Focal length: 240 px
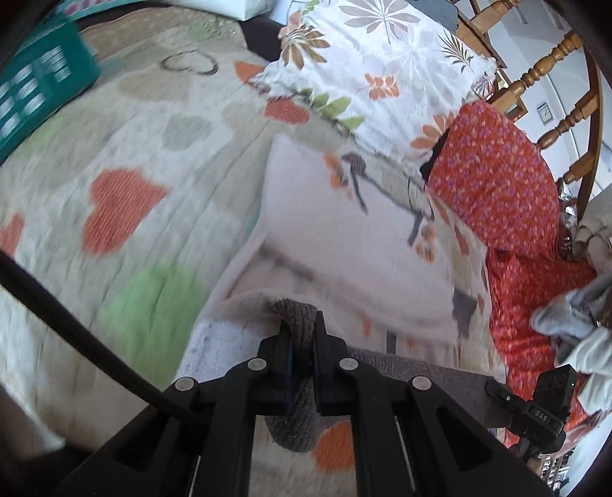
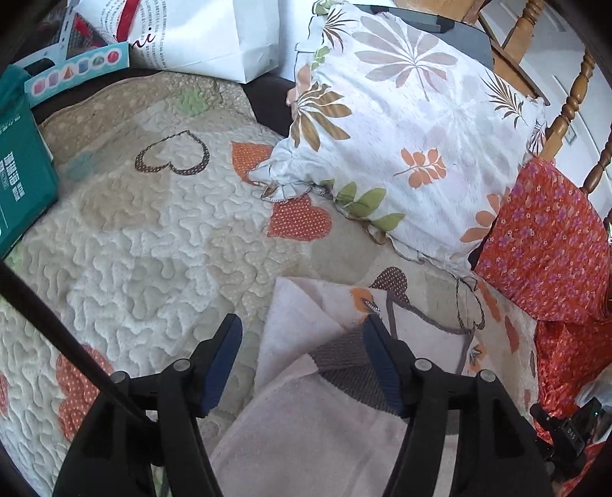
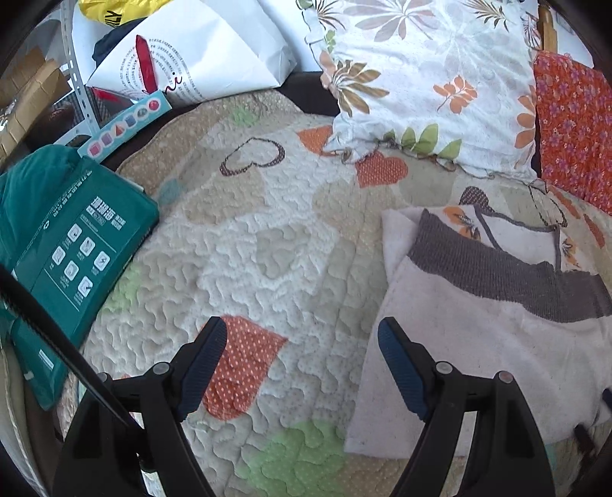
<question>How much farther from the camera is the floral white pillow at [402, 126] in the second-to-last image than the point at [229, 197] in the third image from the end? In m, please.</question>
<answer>0.048 m</answer>
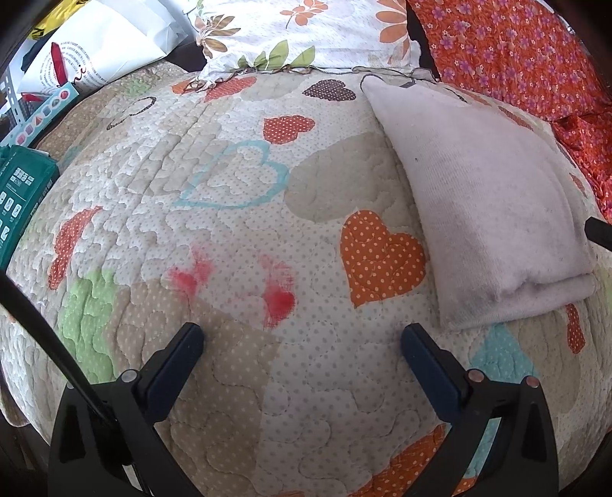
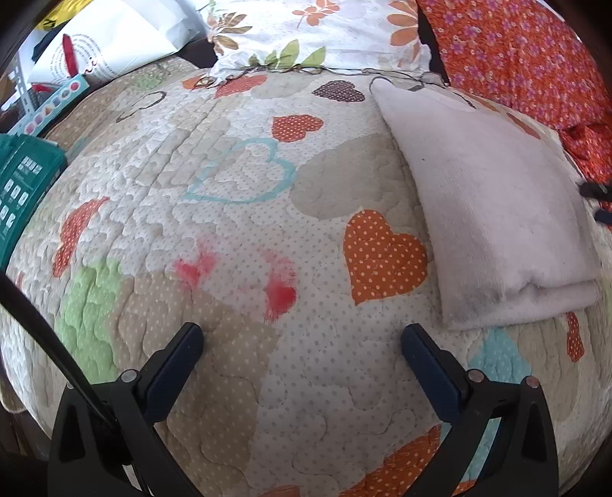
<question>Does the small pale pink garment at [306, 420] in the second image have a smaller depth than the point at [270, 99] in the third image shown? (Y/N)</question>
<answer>Y</answer>
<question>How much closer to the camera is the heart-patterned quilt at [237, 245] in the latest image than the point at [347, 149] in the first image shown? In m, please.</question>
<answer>0.262 m</answer>
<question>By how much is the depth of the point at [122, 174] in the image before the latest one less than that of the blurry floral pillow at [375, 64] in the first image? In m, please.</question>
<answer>0.153 m</answer>
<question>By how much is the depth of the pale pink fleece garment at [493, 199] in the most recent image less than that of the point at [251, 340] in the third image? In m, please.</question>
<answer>0.100 m</answer>
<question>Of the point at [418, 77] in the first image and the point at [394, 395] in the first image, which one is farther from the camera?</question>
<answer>the point at [418, 77] in the first image</answer>
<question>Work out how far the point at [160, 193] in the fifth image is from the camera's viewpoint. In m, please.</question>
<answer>about 0.170 m</answer>
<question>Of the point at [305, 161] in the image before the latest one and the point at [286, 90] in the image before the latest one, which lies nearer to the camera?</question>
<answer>the point at [305, 161] in the image before the latest one</answer>
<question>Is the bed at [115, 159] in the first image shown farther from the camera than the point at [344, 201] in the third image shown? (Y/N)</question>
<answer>N</answer>
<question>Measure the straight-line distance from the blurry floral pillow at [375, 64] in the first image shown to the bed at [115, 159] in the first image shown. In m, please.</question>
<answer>about 0.464 m</answer>
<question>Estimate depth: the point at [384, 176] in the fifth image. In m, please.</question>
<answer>about 0.170 m</answer>
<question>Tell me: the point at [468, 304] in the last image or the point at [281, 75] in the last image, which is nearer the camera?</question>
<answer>the point at [468, 304] in the last image</answer>
